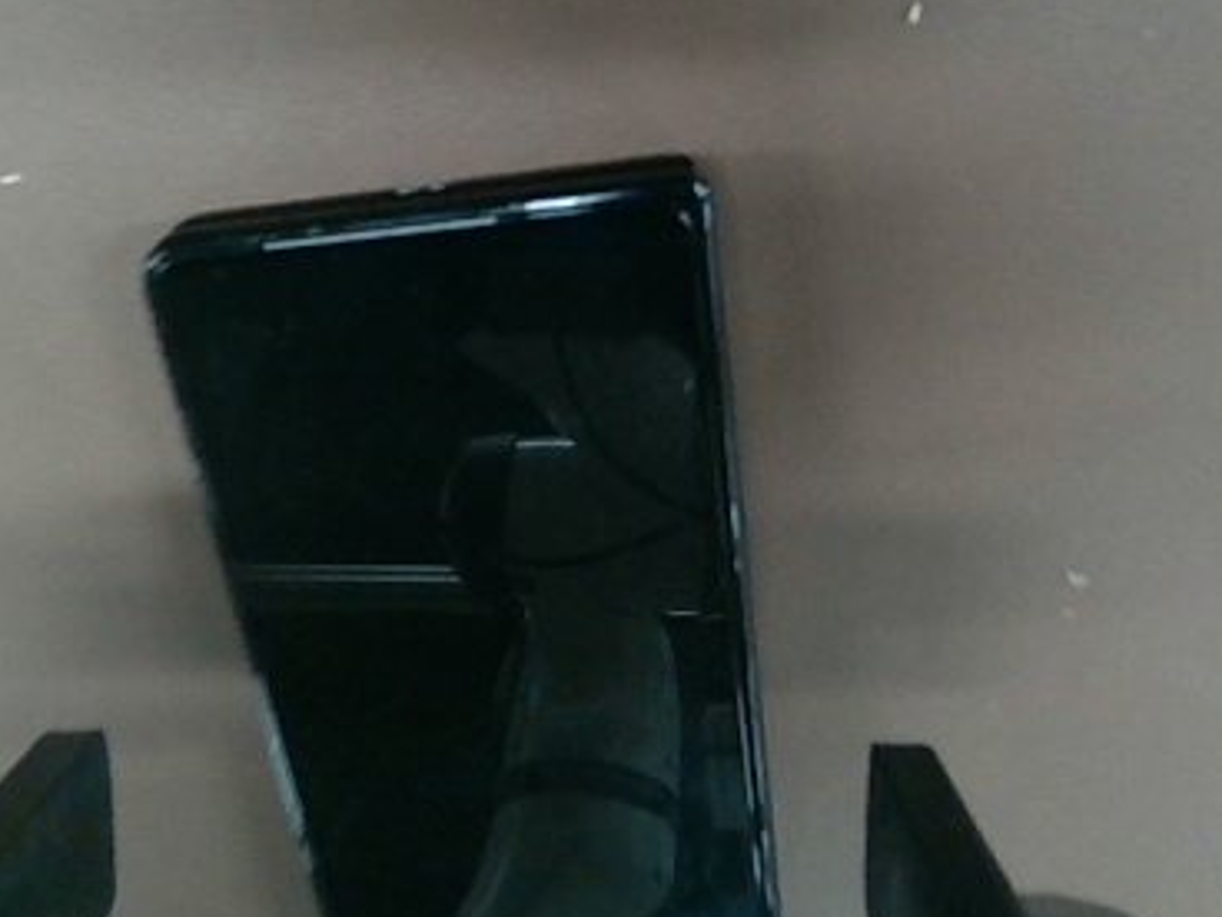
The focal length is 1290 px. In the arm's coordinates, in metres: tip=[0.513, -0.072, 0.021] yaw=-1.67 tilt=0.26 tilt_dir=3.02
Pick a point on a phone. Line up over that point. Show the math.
Phone: at (479, 632)
Where the gripper would land: (509, 677)
Error right in the picture ≈ -0.004 m
Error up in the picture ≈ 0.007 m
Picture right, in the arm's axes = (cos(yaw), sin(yaw)) = (cos(-1.67), sin(-1.67)) = (-0.099, -0.995)
Picture up, in the arm's axes = (-sin(yaw), cos(yaw)) = (0.995, -0.099)
Move = error right × picture right + error up × picture up = -0.004 × (-0.099, -0.995) + 0.007 × (0.995, -0.099) = (0.007, 0.003) m
Target = tip + move = (0.513, -0.072) + (0.007, 0.003) = (0.520, -0.069) m
Length of the move = √(0.007² + 0.003²) = 0.008 m
Already lined up (within 0.02 m)? 0.008 < 0.02, so yes
